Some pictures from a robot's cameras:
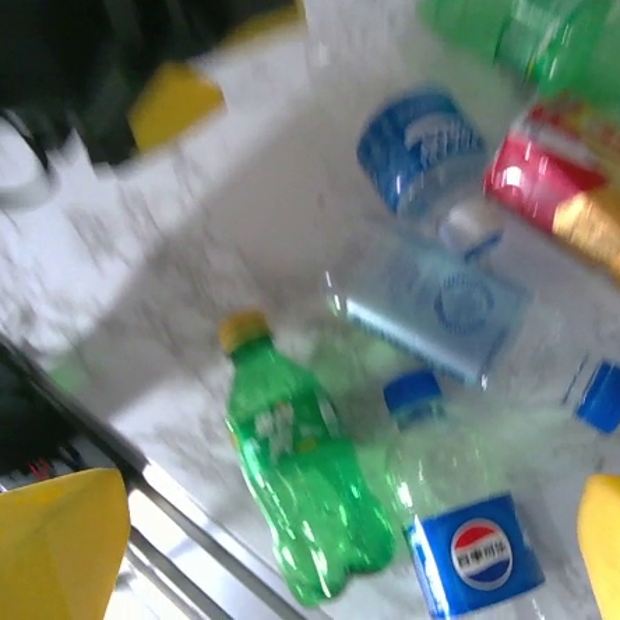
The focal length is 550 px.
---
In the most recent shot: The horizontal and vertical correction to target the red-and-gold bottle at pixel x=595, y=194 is 11.0 cm to the right and 0.7 cm up.
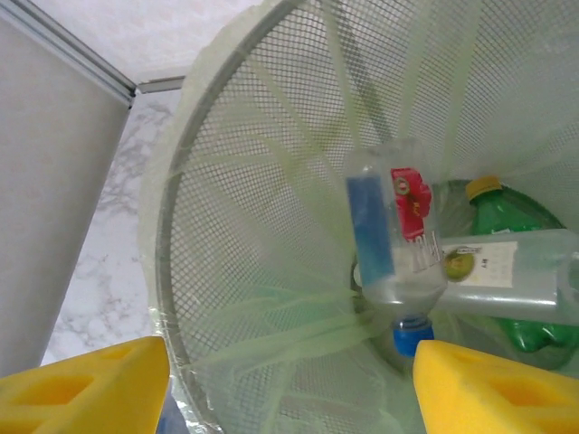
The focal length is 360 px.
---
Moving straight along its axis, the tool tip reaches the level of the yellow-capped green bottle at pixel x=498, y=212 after 23.9 cm.
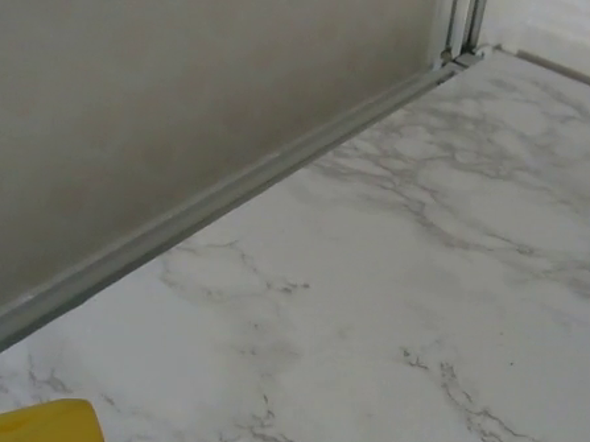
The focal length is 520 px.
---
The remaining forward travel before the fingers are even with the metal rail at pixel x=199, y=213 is 23.5 cm.
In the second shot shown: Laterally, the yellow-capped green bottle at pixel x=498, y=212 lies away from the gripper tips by 19.4 cm to the right.
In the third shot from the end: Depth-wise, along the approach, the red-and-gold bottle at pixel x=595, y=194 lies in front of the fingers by 17.7 cm.
